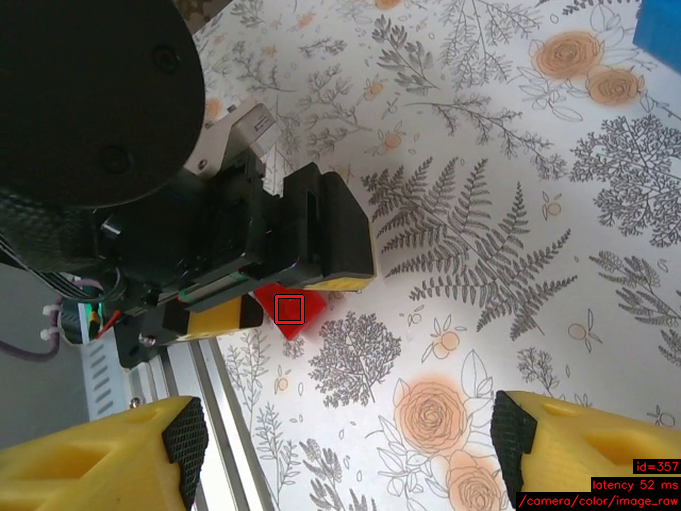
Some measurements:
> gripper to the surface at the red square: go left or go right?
Left.
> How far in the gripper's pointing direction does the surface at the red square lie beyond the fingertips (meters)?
0.162 m.
